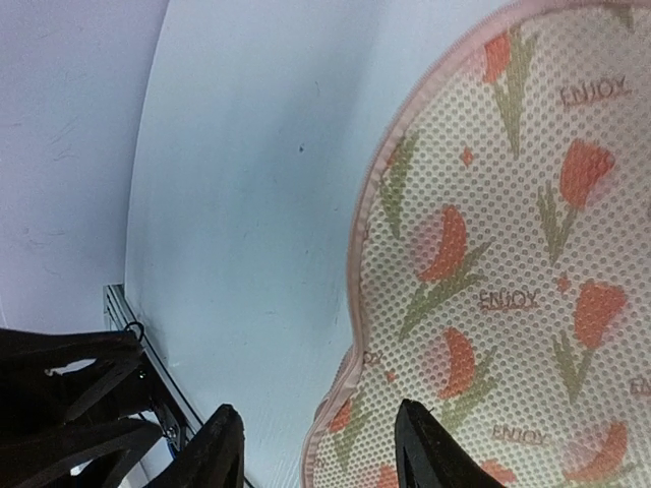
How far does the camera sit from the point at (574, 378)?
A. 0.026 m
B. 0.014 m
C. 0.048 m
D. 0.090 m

D

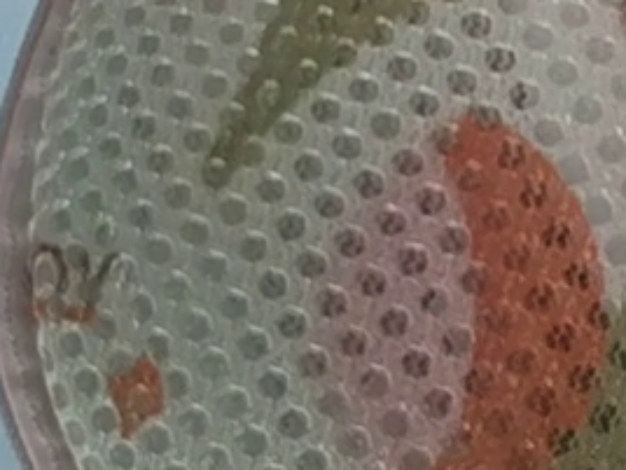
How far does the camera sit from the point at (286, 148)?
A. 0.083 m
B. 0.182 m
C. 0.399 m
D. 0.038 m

A

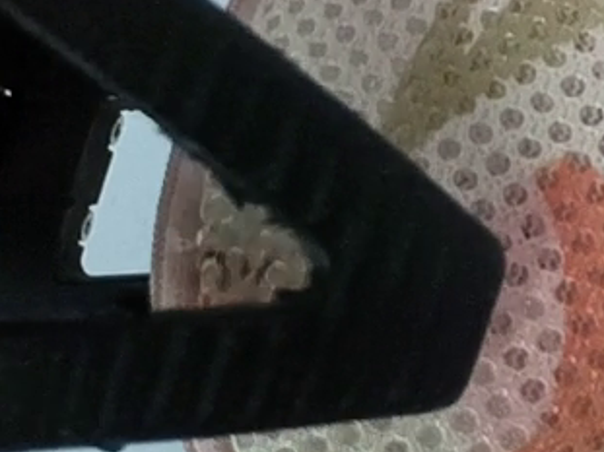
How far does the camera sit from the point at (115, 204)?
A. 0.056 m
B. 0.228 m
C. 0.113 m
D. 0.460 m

B

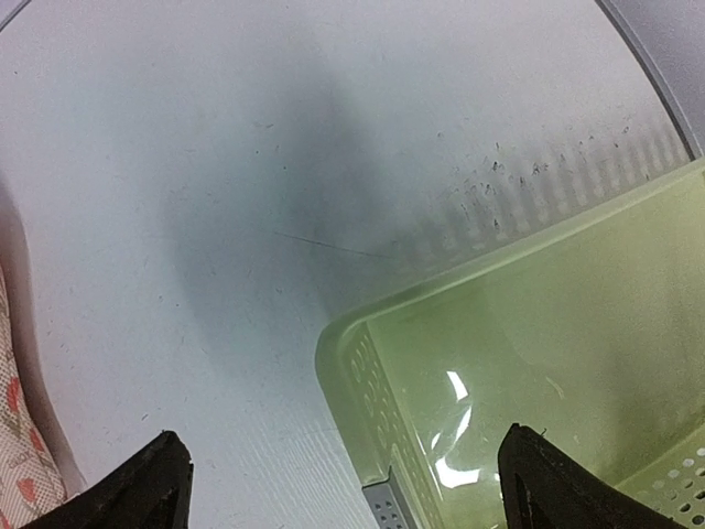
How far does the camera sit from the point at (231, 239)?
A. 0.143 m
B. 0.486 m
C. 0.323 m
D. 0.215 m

D

